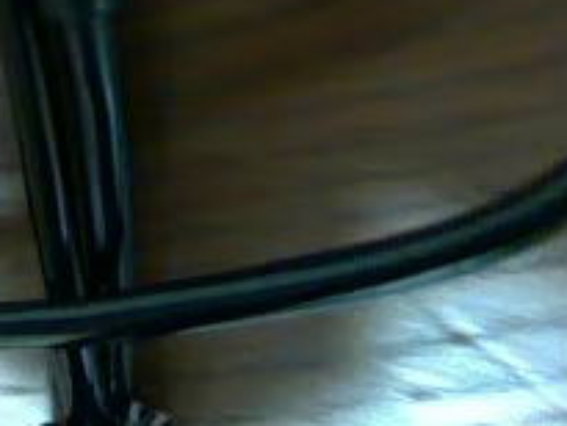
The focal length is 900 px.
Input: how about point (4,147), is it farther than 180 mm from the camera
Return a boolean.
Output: false
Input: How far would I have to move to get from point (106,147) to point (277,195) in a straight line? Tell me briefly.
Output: About 16 mm, straight-line.
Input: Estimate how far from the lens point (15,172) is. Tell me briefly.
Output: About 83 mm from the camera.
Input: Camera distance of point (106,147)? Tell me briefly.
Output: I'd say 78 mm.
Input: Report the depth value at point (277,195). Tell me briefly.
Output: About 83 mm from the camera.
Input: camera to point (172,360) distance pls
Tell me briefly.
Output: Around 91 mm.
